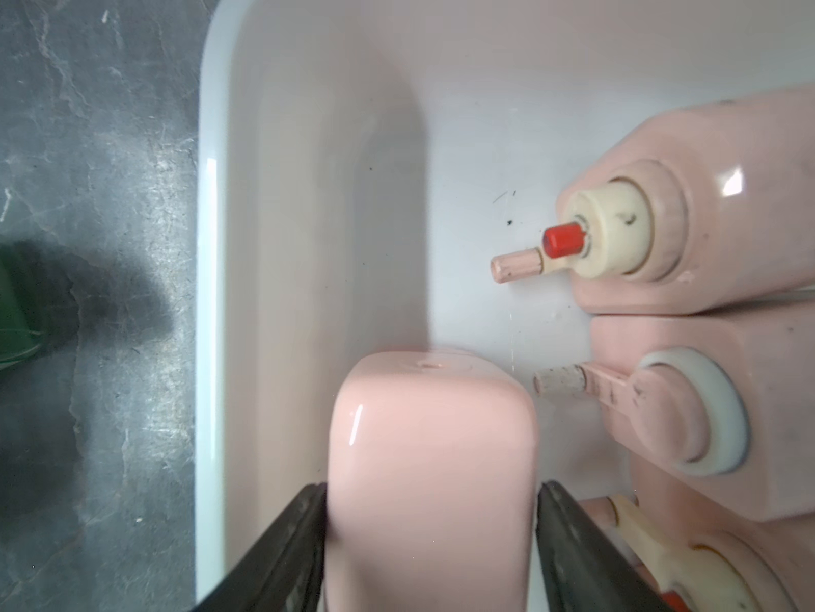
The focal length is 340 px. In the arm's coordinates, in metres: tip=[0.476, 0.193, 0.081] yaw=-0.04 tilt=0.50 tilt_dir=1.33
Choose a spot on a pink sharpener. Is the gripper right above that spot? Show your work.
Pink sharpener: pixel (430, 424)
Spot straight below the gripper: (434, 499)
Gap right in the image ≈ -0.003 m
Gap up in the image ≈ 0.024 m
Image right, in the arm's axes = (cos(yaw), sin(yaw)) = (cos(-0.04), sin(-0.04)) = (0.999, -0.040)
Image up, in the arm's axes = (-sin(yaw), cos(yaw)) = (0.040, 0.999)
Move = gap right × image right + gap up × image up = -0.003 × (0.999, -0.040) + 0.024 × (0.040, 0.999) = (-0.002, 0.024) m
Target = tip + move = (0.476, 0.193) + (-0.002, 0.024) = (0.474, 0.217) m
Distance to move = √((-0.002)² + 0.024²) = 0.024 m
Lined up (within 0.02 m)? 0.024 ≥ 0.02, so no
